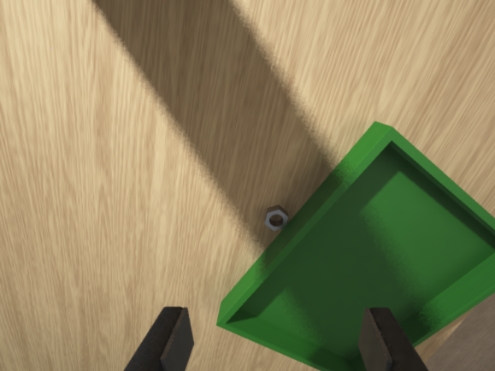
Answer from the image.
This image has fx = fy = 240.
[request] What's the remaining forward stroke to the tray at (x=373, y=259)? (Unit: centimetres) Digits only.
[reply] 13.2
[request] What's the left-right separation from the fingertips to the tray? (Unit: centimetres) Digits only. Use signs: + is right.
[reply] 9.9
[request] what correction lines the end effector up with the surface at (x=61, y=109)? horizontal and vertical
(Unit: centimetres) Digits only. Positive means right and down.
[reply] -16.0, -8.2
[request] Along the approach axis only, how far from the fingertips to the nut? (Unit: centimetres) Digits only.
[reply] 12.4
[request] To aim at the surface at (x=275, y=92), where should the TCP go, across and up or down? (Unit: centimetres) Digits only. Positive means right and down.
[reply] -0.1, -9.4
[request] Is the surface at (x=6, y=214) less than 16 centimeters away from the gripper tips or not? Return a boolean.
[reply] False
